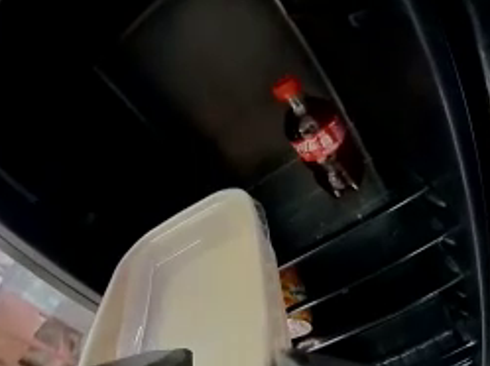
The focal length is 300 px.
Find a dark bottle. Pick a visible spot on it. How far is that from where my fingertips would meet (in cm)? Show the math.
Where the fingertips would meet: at (212, 347), depth ≈ 10.7 cm
Dark bottle: at (315, 128), depth ≈ 32.1 cm
Ahead = object depth - fingertip depth = 32.1 - 10.7 = 21.4 cm
Right of the fingertips ≈ 10.2 cm
Down from the fingertips ≈ -14.1 cm
Straight-line distance = √(ahead² + right² + down²) = √(21.4² + 10.2² + (-14.1)²) = 27.6 cm
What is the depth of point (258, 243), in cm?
14.3
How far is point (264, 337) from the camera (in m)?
0.108
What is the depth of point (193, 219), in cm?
18.7
